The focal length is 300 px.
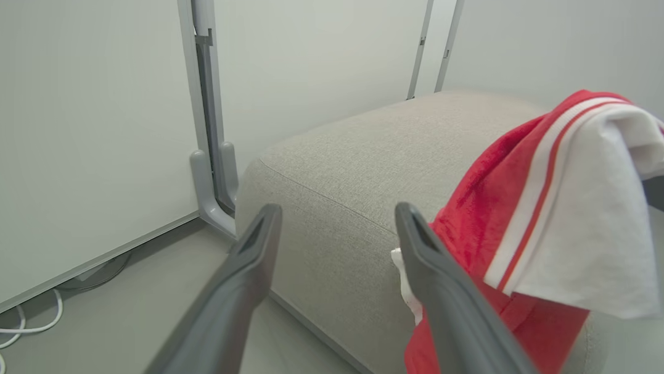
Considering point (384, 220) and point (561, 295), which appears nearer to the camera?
point (561, 295)

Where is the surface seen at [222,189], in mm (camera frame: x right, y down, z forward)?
(-293, 8, 818)

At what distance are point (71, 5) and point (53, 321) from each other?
564 mm

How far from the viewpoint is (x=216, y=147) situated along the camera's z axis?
0.766m

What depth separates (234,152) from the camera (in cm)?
80.2

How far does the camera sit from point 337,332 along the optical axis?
1.448 feet

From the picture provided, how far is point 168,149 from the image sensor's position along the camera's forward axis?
663mm

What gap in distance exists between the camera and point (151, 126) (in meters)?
0.617

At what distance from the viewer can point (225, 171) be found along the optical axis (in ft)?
2.613

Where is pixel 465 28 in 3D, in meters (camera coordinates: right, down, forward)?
(0.563, -0.670, 1.236)

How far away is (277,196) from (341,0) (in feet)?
2.352

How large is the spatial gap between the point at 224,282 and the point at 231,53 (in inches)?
28.59

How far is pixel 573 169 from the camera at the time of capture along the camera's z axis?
5.16 inches

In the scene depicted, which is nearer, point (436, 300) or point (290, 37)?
point (436, 300)

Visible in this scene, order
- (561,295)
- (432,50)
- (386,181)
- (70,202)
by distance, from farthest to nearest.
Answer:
(432,50), (70,202), (386,181), (561,295)

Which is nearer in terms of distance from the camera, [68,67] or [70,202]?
[68,67]

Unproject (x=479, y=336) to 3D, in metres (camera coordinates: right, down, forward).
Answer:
(0.027, 0.028, 0.053)

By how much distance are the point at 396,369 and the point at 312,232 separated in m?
0.209

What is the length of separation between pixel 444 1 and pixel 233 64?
40.07 inches

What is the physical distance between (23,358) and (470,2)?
166.9cm

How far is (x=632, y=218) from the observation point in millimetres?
116

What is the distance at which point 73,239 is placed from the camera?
0.577m

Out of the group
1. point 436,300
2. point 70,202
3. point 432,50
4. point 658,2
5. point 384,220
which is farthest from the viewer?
point 432,50
